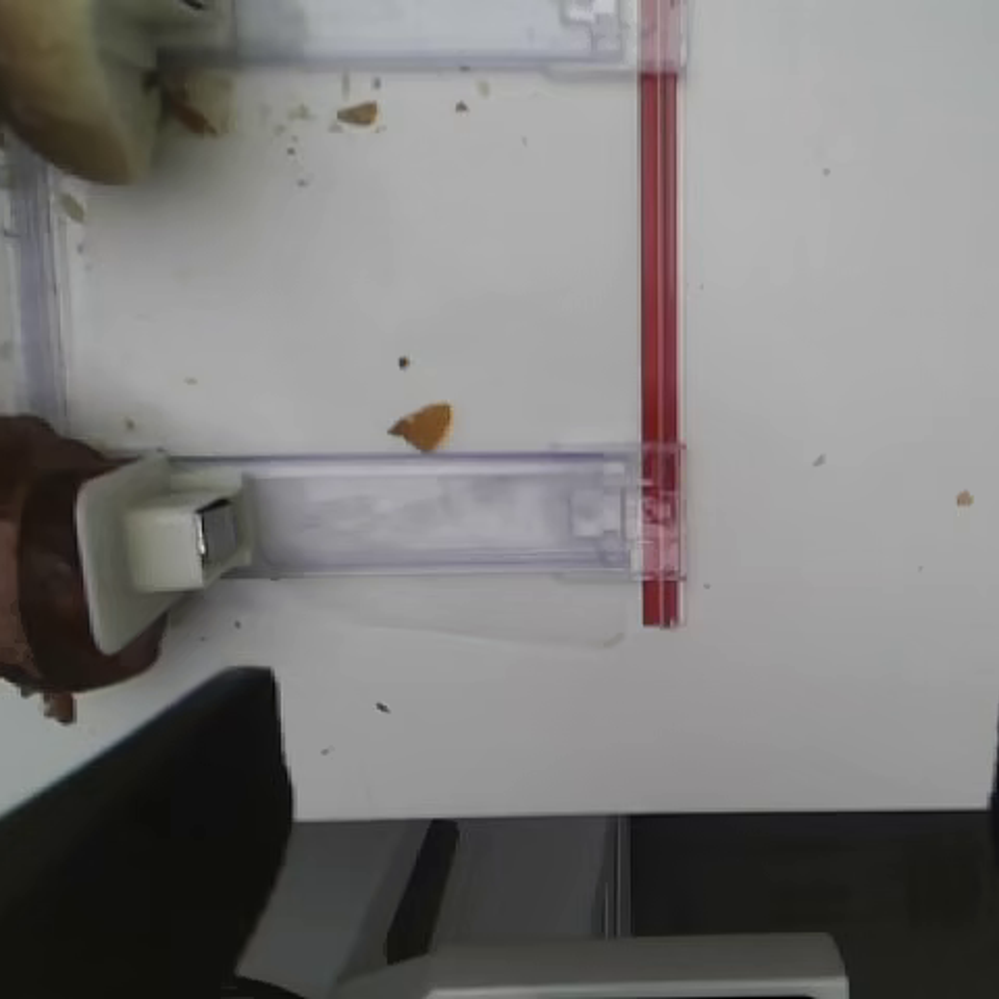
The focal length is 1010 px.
- gripper advance to level with the patties @ (23, 550): 4 inches
- the patties @ (23, 550) side relative to gripper (left/right): Left
